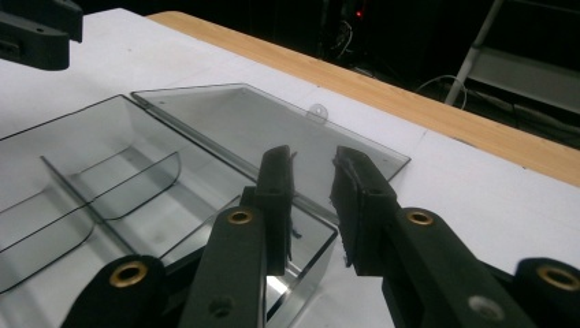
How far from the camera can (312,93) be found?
0.314 metres

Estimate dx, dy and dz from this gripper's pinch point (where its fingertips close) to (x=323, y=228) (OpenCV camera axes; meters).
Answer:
(0.007, 0.023, 0.022)

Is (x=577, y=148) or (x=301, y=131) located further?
(x=577, y=148)

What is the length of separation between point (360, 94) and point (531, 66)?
4.242ft

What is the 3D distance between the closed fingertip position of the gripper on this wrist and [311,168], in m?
0.116

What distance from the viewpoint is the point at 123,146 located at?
0.230 m

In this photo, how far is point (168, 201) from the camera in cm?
19.6

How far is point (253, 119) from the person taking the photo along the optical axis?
0.273 metres

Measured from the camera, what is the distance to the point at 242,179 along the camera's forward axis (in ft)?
0.531

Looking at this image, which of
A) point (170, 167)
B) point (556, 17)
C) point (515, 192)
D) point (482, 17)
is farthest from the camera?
point (482, 17)

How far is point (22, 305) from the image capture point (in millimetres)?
145

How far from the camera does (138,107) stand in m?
0.201

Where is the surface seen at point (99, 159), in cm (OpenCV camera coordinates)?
(-14.1, -0.3, 21.9)

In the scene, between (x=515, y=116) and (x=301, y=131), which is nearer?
(x=301, y=131)

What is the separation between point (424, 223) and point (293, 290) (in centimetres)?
6.2

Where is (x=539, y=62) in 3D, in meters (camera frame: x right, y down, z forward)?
(1.011, -0.411, 1.193)

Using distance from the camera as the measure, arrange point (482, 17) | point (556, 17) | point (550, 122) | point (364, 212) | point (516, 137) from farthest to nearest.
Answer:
1. point (550, 122)
2. point (482, 17)
3. point (556, 17)
4. point (516, 137)
5. point (364, 212)

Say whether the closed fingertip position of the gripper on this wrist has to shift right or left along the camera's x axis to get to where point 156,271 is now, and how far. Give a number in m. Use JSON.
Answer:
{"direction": "left", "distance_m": 0.034}

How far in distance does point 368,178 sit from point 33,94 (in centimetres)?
34.4

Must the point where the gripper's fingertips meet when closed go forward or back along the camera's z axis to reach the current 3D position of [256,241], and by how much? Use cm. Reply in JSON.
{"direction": "back", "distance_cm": 5.0}

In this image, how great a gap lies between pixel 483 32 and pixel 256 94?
1.342 m

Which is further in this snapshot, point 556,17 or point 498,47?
point 498,47

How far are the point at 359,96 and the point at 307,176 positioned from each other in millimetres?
174

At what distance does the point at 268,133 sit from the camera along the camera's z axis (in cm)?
25.9

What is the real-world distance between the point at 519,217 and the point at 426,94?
157.4cm

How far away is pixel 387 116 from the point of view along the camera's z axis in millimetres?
287

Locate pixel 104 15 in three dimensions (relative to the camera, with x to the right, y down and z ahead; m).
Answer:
(-0.289, -0.232, 0.461)
